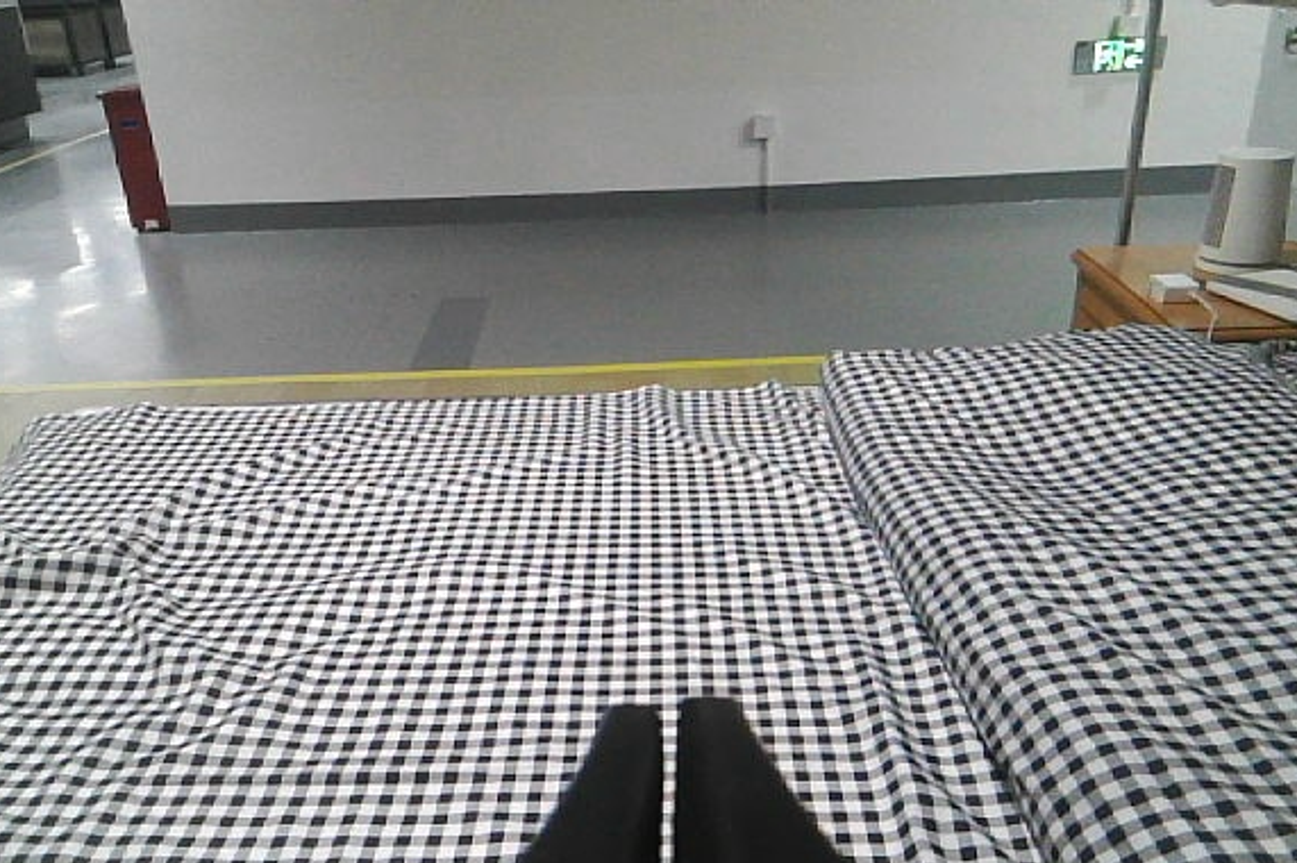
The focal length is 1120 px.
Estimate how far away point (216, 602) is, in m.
1.040
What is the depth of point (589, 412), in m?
1.440
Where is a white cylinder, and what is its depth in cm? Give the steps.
Pixel: (1248, 194)
Edges: (1238, 266), (1253, 149)
Apparent size = sqrt((1253 - 1238)^2 + (266 - 149)^2) = 118 px
Physical size ≈ 18.4 cm
Depth = focal length * physical size / apparent size = 1120 * 18.4 / 118 = 174.6 cm
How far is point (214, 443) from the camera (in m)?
1.372
